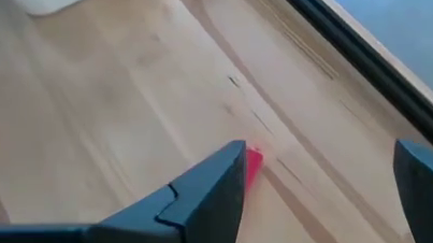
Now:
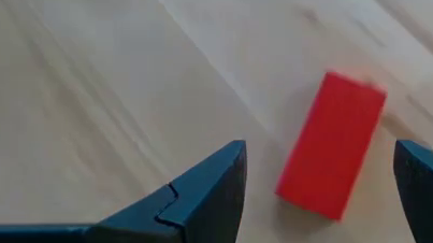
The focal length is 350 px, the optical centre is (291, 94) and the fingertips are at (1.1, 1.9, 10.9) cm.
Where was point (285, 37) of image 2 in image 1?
[213, 120]
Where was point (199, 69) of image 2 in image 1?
[163, 138]
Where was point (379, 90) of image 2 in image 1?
[259, 153]
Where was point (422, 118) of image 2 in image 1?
[285, 171]
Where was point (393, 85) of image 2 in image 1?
[269, 150]
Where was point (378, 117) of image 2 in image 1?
[260, 169]
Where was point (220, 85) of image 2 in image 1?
[174, 148]
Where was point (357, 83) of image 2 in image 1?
[247, 148]
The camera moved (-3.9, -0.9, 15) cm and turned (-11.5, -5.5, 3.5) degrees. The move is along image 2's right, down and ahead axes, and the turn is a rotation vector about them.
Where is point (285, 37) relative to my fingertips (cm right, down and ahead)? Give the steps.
Match in image 1: (213, 120)
Lens distortion: small
With the camera's turn undone = (213, 120) rotated by (11.5, 5.5, -3.5) degrees = (247, 53)
Shift in x = 247 − 285 = -38 px
Pixels from centre = 247 − 291 = -44 px
Depth = (focal length × move right − pixels from centre × move ahead) / shift = (350 × (-3.9) − (-44) × 15) / (-38) = (-1365 − (-660)) / (-38) = -705 / (-38) = 18.6 cm
Right of the camera = (x − centre x) × depth / focal length = (285 − 291) × 18.6 / 350 = -0.3 cm
Down from the camera = (y − centre y) × depth / focal length = (37 − 94) × 18.6 / 350 = -3.0 cm
Offset = (right, down, depth) − fingertips = (-0.3, -3.0, 18.6) − (1.1, 1.9, 10.9) = (-1.4, -4.9, 7.7) cm
Would the fingertips close on that exact spot? no
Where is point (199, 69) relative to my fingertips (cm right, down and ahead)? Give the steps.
Match in image 1: (163, 138)
Lens distortion: small
With the camera's turn undone = (163, 138) rotated by (11.5, 5.5, -3.5) degrees = (201, 74)
Shift in y = 74 − 69 = 5 px, too small to triangulate
Depth by eye ≈ 18.3 cm
Right of the camera = (x − centre x) × depth / focal length = (199 − 291) × 18.3 / 350 = -4.8 cm
Down from the camera = (y − centre y) × depth / focal length = (69 − 94) × 18.3 / 350 = -1.3 cm
Offset = (right, down, depth) − fingertips = (-4.8, -1.3, 18.3) − (1.1, 1.9, 10.9) = (-5.9, -3.2, 7.4) cm
Would the fingertips close on that exact spot? no
